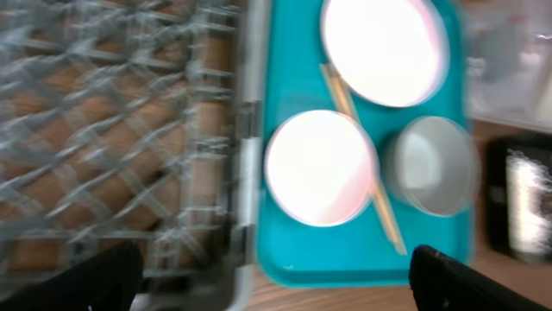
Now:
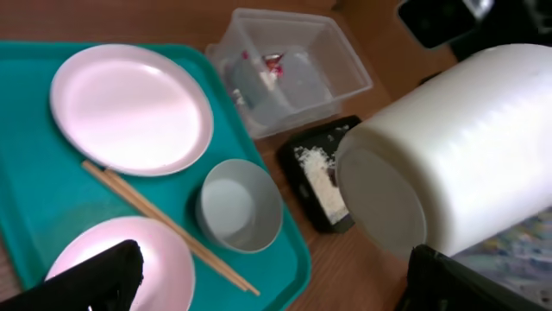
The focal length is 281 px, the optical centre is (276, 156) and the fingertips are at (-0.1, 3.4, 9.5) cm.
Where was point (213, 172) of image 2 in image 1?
[419, 123]
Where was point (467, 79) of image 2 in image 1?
out of view
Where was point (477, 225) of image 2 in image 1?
out of view
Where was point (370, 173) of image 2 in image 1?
out of view
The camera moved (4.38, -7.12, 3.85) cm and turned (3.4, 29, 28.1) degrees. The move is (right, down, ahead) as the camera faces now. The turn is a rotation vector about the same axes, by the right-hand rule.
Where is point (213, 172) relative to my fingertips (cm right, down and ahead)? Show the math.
In image 1: (419, 123)
Lens distortion: small
With the camera's turn undone = (419, 123) rotated by (-3.4, -29, -28.1) degrees = (246, 118)
Parallax in y = 118 - 172 = -54 px
Pixels from centre = 118 - 156 = -38 px
Depth = (focal length * move down - pixels from centre * move ahead) / parallax = (281 * (-7.12) - (-38) * 3.85) / (-54) = (-2000.72 - (-146.3)) / (-54) = -1854.42 / (-54) = 34.3 cm
Right of the camera = (x - centre x) * depth / focal length = (213 - 276) * 34.3 / 281 = -7.7 cm
Down from the camera = (y - centre y) * depth / focal length = (172 - 156) * 34.3 / 281 = 2.0 cm
From the fingertips = (right, down, depth) - fingertips = (-7.7, 2.0, 34.3) - (-0.1, 3.4, 9.5) = (-7.6, -1.4, 24.8) cm
Between the fingers? no
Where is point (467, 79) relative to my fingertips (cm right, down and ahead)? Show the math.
In image 1: out of view, so can't triangulate
Estimated depth ≈ 11.4 cm
Right of the camera ≈ 7.9 cm
Down from the camera ≈ -3.1 cm
From the fingertips = (right, down, depth) - fingertips = (7.9, -3.1, 11.4) - (-0.1, 3.4, 9.5) = (8.0, -6.5, 1.9) cm
Between the fingers? no
